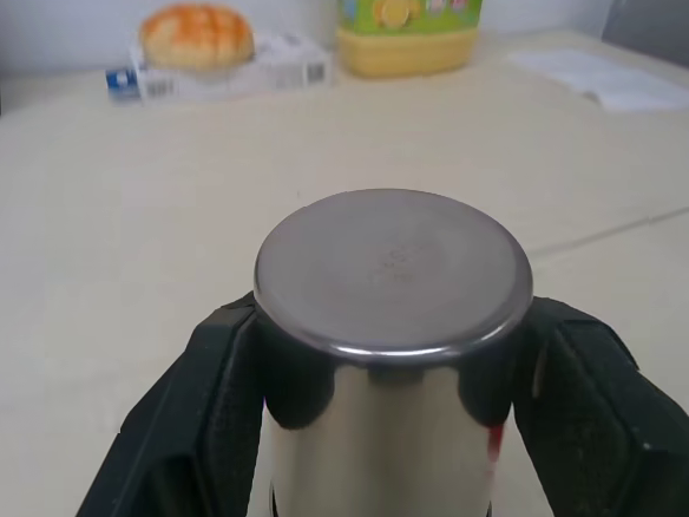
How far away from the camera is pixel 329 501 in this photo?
0.292 feet

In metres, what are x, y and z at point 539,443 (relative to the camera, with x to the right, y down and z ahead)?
(0.033, 0.032, 0.078)

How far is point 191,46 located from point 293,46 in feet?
0.385

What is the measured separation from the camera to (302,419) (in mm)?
80

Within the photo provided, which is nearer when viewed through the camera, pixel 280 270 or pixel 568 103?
pixel 280 270

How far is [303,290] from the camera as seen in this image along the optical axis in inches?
3.09

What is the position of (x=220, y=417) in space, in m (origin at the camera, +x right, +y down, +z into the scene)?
(-0.017, 0.022, 0.064)

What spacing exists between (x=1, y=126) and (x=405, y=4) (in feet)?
1.201

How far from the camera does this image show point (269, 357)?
0.079 m

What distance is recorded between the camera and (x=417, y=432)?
0.074 meters

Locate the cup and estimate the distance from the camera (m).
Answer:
[388, 357], 0.067 m

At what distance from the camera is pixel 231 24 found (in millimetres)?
405

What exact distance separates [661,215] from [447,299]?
0.903 ft

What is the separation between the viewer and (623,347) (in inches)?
2.76

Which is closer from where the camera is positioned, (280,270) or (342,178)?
(280,270)

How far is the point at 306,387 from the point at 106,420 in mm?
123

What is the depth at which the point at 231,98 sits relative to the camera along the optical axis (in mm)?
432
